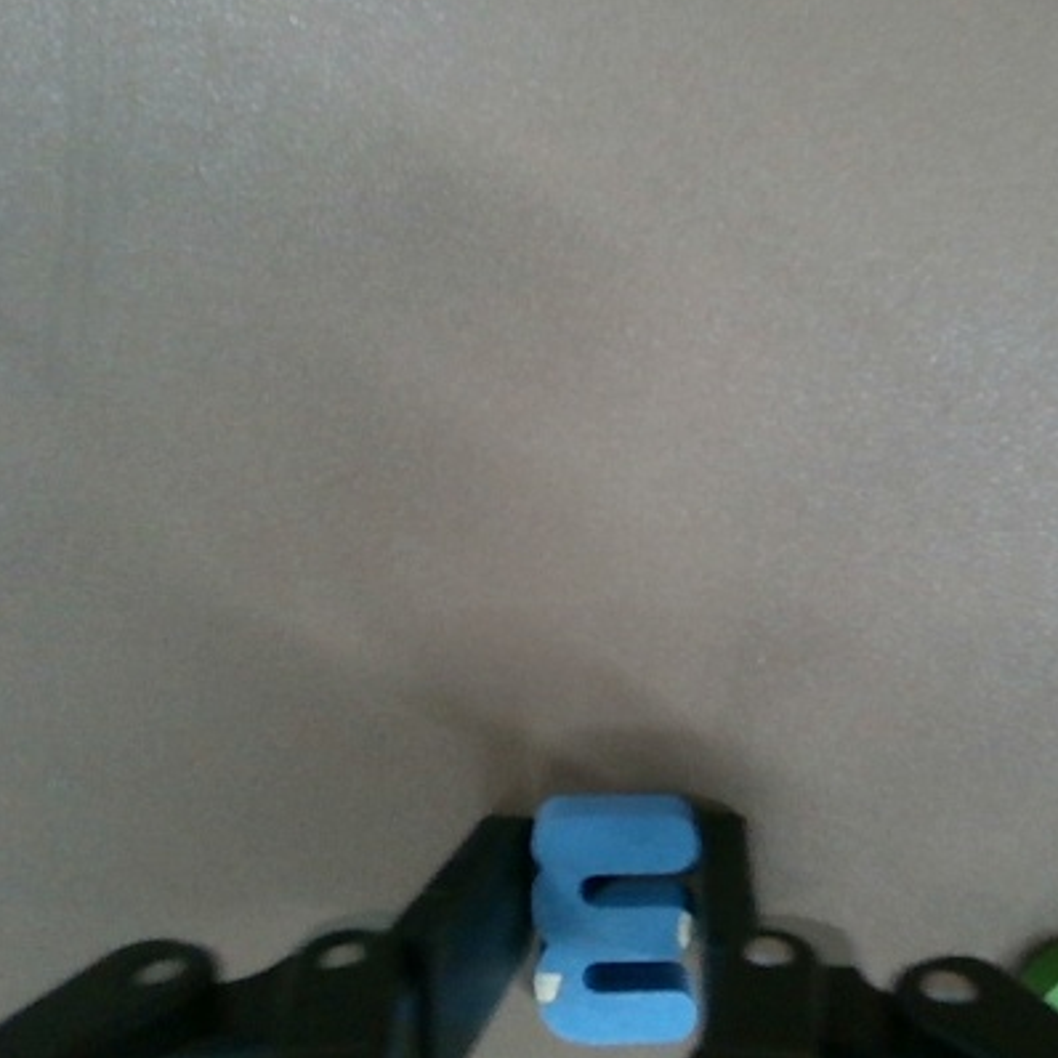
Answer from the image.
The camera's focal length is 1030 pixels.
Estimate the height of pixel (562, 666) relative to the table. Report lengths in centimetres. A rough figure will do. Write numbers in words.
Zero centimetres.
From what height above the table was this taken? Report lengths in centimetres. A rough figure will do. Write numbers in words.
Fourteen centimetres.
